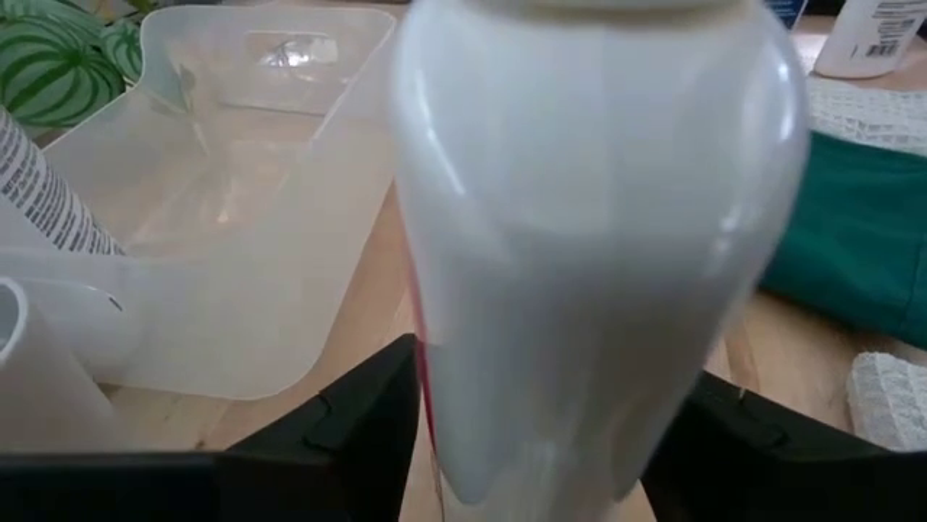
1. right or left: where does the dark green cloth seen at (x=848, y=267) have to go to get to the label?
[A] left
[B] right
A
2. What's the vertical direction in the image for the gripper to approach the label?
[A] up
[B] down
A
